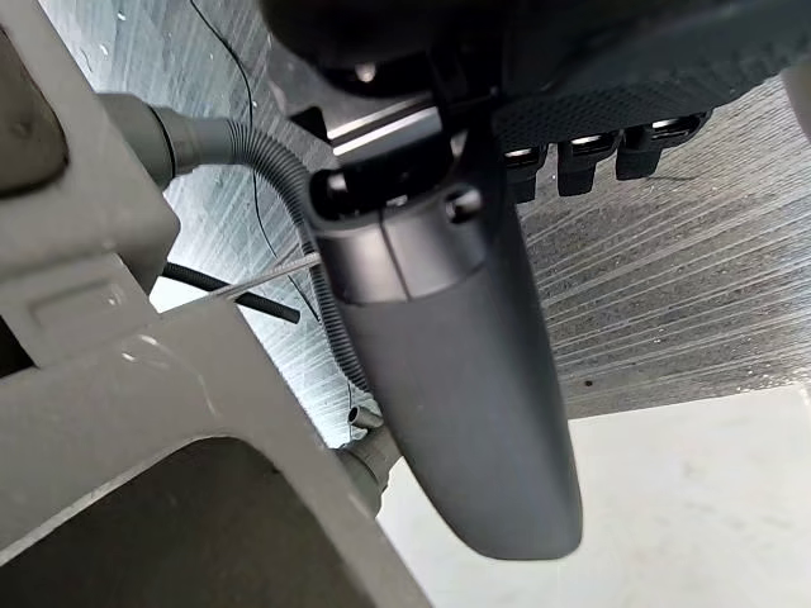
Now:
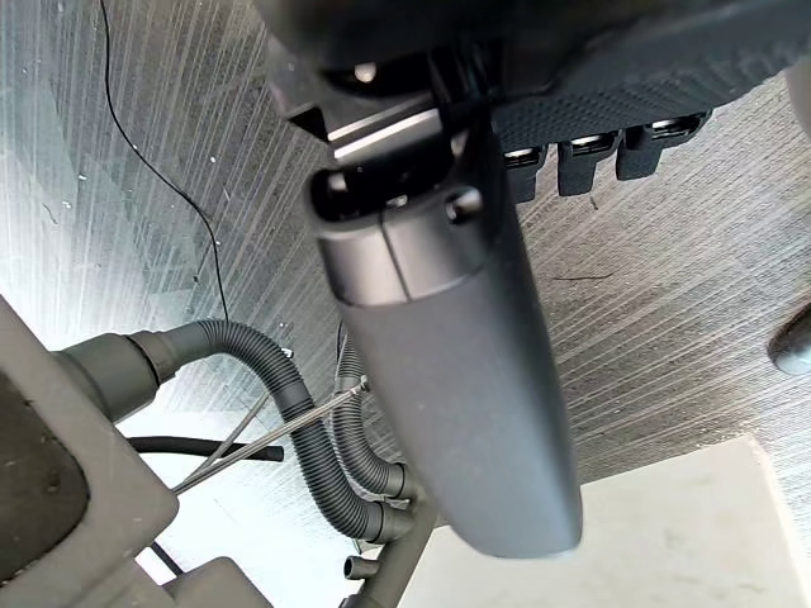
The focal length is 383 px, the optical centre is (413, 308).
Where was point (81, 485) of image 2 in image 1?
[59, 144]
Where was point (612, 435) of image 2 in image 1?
[644, 367]
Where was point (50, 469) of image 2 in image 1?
[23, 110]
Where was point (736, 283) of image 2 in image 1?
out of view
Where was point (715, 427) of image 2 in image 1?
[764, 371]
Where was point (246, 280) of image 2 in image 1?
hidden
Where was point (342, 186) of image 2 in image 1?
on the gripper
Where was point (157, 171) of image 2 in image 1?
[200, 10]
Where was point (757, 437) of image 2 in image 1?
[808, 388]
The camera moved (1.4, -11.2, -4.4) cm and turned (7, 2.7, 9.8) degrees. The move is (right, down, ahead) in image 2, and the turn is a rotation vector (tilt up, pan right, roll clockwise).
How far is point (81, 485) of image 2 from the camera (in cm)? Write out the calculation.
In image 1: (59, 144)
Lens distortion: small
With the camera's turn undone = (59, 144) rotated by (-7, -2.7, -9.8) degrees = (18, 254)
Parallax in y = 254 - 485 = -231 px
Pixels from centre = 254 - 308 = -54 px
Depth = (focal length × move down - pixels from centre × move ahead) / parallax = (383 × (-11.2) - (-54) × (-4.4)) / (-231) = (-4289.6 - 237.6) / (-231) = -4527.2 / (-231) = 19.6 cm
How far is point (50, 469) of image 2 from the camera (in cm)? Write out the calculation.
In image 1: (23, 110)
Lens distortion: too large to triangulate
Depth ≈ 18.9 cm
